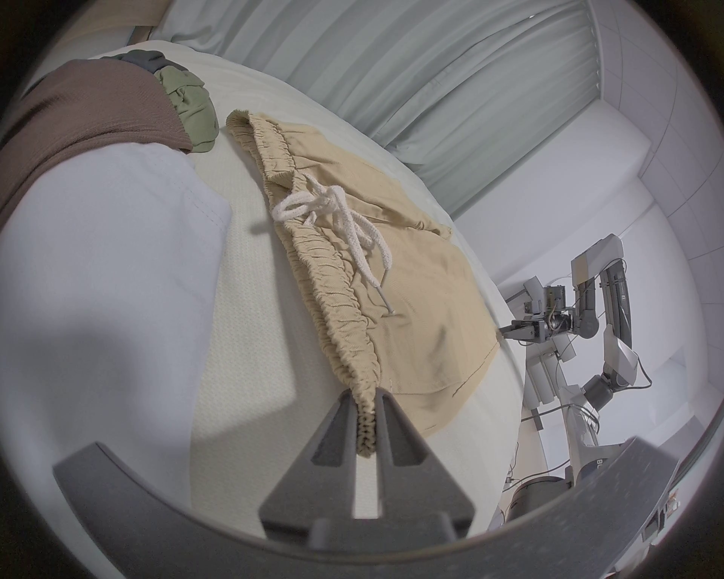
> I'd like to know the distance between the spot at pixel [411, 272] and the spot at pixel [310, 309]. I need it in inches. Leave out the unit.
6.0
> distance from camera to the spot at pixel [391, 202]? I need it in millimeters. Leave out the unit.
222
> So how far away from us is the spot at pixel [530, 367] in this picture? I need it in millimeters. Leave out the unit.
1761
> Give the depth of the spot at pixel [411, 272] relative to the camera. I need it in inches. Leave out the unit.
8.9
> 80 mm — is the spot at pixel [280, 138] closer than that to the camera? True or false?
false
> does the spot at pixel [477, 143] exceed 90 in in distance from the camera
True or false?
false
